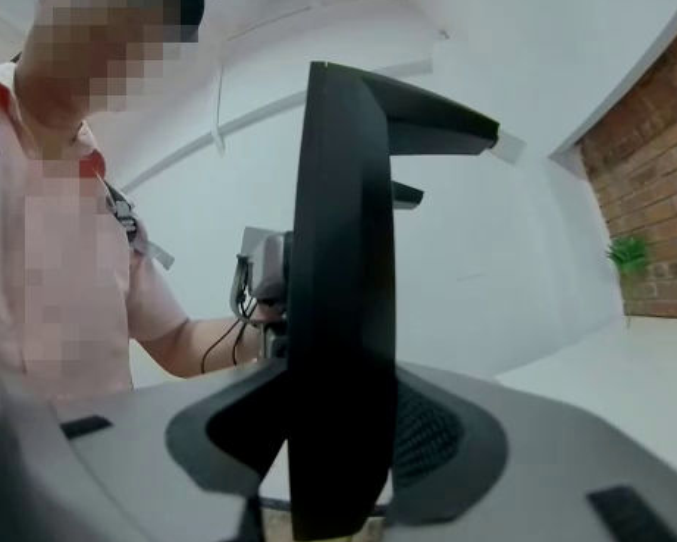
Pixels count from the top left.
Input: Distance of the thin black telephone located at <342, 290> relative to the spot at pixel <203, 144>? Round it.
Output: The distance is about 149 centimeters.
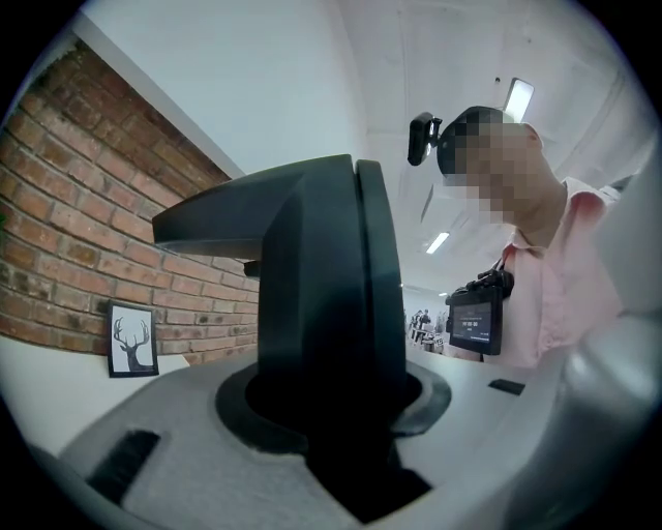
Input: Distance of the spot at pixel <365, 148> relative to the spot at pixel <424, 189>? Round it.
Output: The distance is about 126 centimeters.
